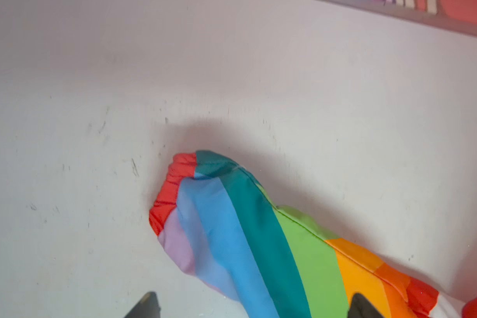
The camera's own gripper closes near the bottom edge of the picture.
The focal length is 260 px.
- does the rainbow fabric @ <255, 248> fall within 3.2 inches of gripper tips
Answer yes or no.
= no
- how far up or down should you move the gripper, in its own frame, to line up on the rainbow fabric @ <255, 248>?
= down 2.7 inches
